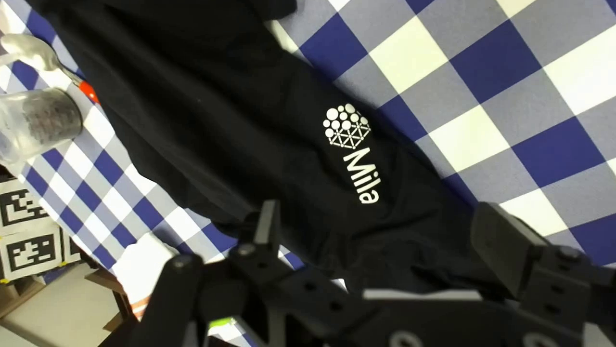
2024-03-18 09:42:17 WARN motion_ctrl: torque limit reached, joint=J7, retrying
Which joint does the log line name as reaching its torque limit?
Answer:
The log line names joint J7.
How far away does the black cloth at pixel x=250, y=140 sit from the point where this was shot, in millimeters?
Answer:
280mm.
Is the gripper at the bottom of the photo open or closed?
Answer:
It is open
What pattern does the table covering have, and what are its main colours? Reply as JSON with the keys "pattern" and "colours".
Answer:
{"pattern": "checkered", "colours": ["blue", "white", "grey"]}
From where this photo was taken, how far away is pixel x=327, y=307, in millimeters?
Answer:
84mm.
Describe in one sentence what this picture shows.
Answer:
A dark robot gripper reaches over a black cloth with a white "Mila" logo, lying on a table with a clear container and a spoon nearby.
